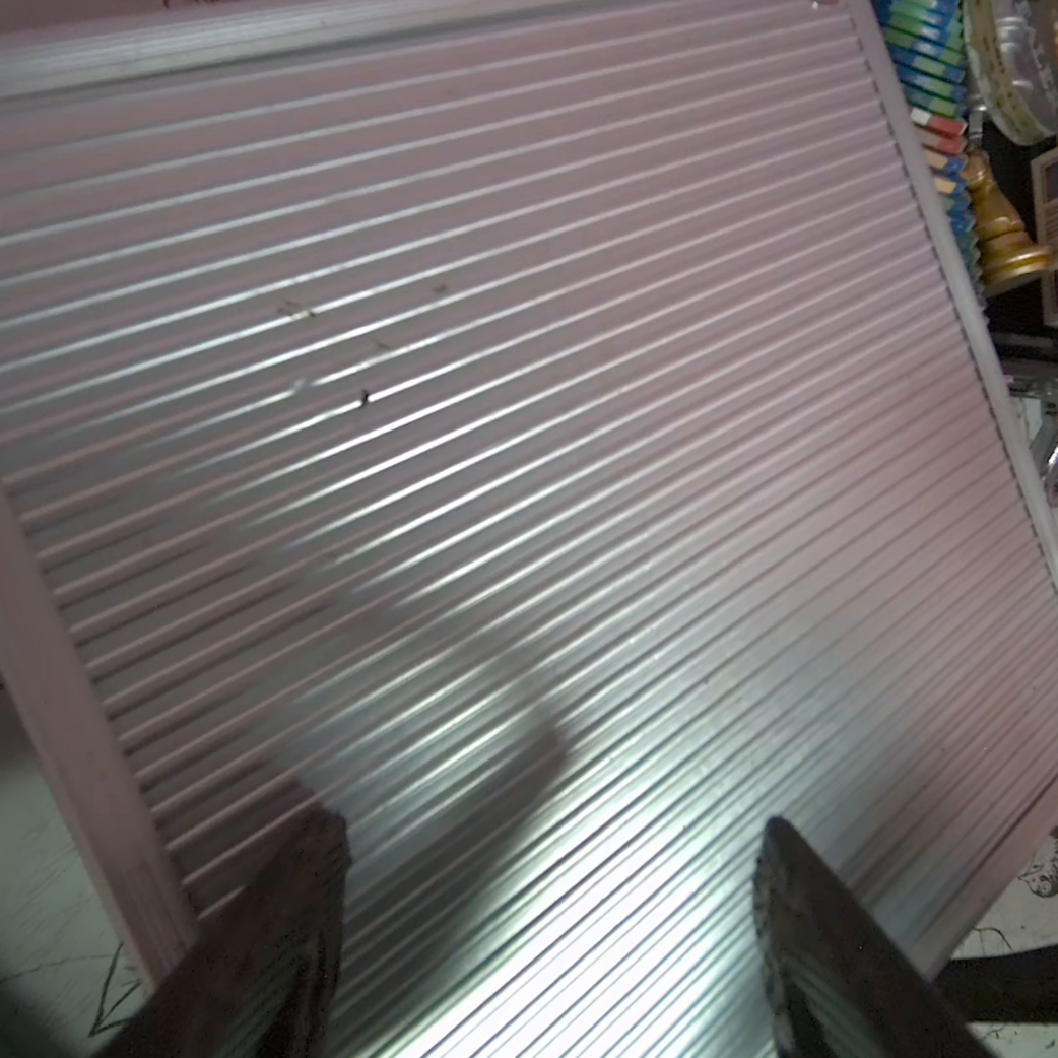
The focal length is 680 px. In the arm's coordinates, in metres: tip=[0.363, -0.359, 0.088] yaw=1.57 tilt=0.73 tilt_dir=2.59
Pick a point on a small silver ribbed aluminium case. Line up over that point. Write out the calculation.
Small silver ribbed aluminium case: at (422, 338)
Going straight down, the gripper lands at: (510, 816)
Gap right in the image ~ -0.016 m
Gap up in the image ~ 0.072 m
Image right, in the arm's axes = (cos(yaw), sin(yaw)) = (cos(1.57), sin(1.57)) = (0.001, 1.000)
Image up, in the arm's axes = (-sin(yaw), cos(yaw)) = (-1.000, 0.001)
Move = gap right * image right + gap up * image up = -0.016 * (0.001, 1.000) + 0.072 * (-1.000, 0.001) = (-0.072, -0.016) m
Target = tip + move = (0.363, -0.359) + (-0.072, -0.016) = (0.291, -0.375) m
Distance to move = sqrt((-0.072)**2 + (-0.016)**2) = 0.074 m
Lined up already (within 0.02 m)? 0.074 >= 0.02, so no
